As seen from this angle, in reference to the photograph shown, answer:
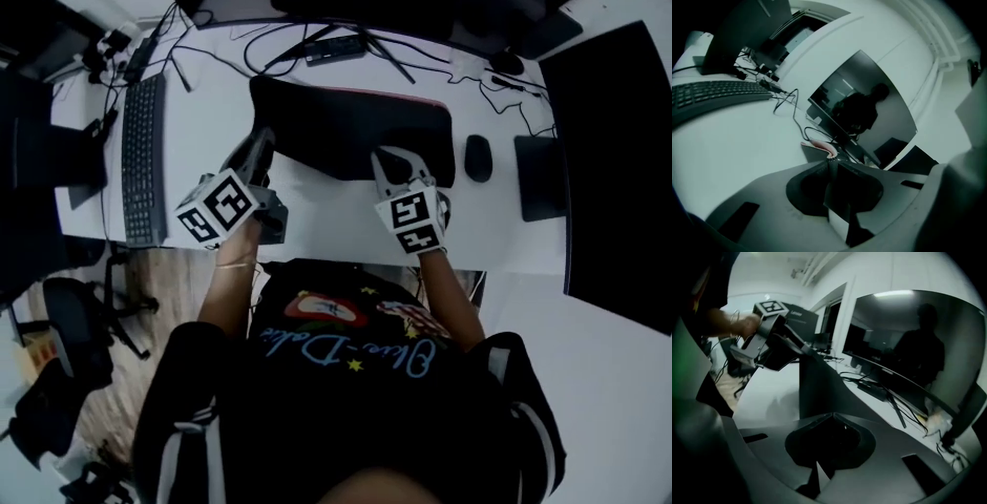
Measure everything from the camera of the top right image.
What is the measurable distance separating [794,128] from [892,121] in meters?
0.479

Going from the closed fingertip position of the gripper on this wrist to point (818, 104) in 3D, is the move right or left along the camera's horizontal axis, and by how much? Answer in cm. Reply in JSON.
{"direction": "left", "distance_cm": 6.6}

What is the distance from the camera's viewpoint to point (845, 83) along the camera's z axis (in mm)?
308

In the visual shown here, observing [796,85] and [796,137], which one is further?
[796,85]

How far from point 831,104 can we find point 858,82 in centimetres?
16.2

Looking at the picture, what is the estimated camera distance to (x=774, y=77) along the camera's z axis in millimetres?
360

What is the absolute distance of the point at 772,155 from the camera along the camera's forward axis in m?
0.141

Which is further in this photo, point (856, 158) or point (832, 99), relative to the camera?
point (856, 158)

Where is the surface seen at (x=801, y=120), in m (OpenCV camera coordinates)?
(-0.152, -0.023, 0.364)

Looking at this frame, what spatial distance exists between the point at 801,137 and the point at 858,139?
0.891 feet

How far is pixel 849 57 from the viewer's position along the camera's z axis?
27.6cm

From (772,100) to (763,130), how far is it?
211 millimetres

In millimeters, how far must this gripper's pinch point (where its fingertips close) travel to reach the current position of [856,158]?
478

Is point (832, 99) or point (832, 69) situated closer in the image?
point (832, 99)

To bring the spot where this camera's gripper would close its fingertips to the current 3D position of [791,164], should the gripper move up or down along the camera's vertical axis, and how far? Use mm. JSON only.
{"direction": "down", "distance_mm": 46}

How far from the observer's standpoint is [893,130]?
1.124 ft

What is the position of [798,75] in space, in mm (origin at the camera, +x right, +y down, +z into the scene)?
(-252, -390, 492)

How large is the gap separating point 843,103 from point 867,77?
0.168 metres

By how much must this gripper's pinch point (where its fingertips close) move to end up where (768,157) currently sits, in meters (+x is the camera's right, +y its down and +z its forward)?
(-0.148, 0.019, 0.019)

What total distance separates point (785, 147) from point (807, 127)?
0.589 feet

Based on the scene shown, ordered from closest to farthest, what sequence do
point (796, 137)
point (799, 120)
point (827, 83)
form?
point (796, 137)
point (827, 83)
point (799, 120)

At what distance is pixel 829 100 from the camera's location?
1.087 ft

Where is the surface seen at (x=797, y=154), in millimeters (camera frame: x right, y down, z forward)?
(-99, 87, 200)

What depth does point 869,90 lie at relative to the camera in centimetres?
30.9

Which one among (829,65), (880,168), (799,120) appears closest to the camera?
(799,120)

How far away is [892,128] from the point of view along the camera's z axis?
0.340m

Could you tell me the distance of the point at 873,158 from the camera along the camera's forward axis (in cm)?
38.7
